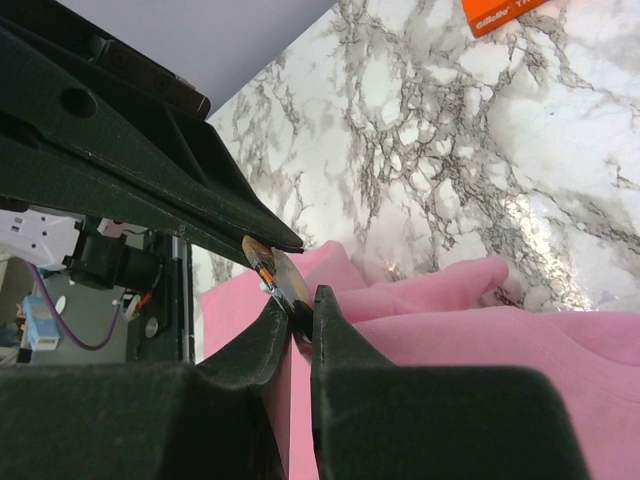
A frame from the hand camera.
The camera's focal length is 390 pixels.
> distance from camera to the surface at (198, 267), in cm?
approximately 56.7 centimeters
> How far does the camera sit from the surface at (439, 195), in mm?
approximately 363 millimeters
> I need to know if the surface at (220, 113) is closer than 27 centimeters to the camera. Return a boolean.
false
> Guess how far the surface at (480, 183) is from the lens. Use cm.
approximately 34.3 centimeters
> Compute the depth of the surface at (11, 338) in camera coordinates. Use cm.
approximately 190.5 centimeters
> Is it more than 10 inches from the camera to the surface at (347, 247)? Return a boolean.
true
